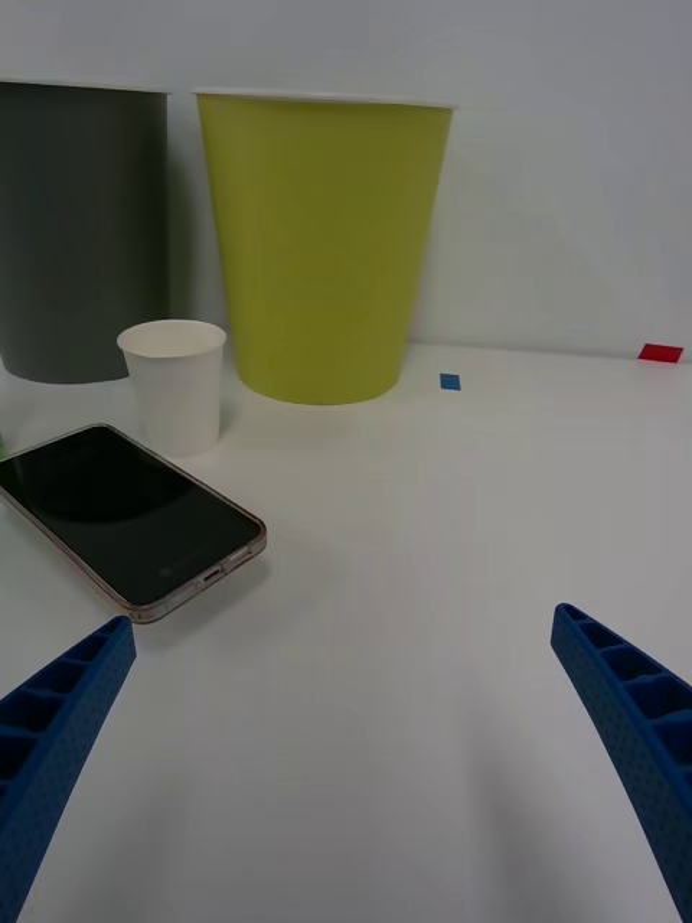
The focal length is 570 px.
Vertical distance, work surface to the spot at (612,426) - 0 mm
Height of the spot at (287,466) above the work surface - 0 mm
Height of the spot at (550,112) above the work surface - 230 mm
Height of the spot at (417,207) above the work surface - 161 mm
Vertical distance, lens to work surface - 220 mm
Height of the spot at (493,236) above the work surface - 119 mm
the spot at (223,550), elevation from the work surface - 37 mm
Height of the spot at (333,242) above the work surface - 138 mm
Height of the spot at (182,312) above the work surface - 19 mm
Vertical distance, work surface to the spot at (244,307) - 77 mm
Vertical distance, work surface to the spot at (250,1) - 297 mm
